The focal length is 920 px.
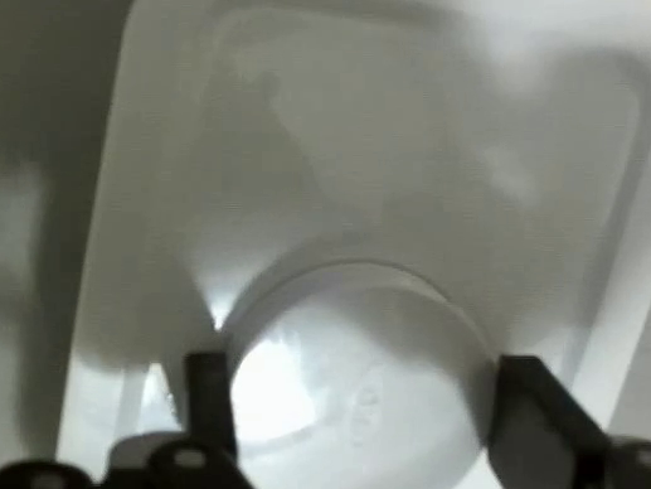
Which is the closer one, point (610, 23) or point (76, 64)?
point (610, 23)

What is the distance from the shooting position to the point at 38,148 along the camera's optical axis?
0.20m

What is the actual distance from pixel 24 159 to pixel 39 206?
0.01m

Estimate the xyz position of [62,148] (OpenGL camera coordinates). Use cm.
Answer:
(-6.0, 2.2, -20.6)

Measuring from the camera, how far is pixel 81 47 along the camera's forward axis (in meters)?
0.20

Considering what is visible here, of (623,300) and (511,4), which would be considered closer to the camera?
(511,4)

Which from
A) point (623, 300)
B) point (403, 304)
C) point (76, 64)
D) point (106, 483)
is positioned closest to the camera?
point (106, 483)

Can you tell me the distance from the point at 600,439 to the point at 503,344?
1.61 inches

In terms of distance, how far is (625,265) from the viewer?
17.6 centimetres

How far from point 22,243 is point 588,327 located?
0.411 ft

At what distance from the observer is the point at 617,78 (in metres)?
0.17

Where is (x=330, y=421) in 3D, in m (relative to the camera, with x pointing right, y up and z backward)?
(0.001, -0.031, -0.162)

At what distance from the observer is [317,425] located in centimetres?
16.2

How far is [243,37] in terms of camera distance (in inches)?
6.16

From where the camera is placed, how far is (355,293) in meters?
0.15

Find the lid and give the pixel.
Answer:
(403, 126)

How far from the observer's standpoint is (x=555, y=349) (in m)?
0.18

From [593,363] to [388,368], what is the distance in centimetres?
4.6
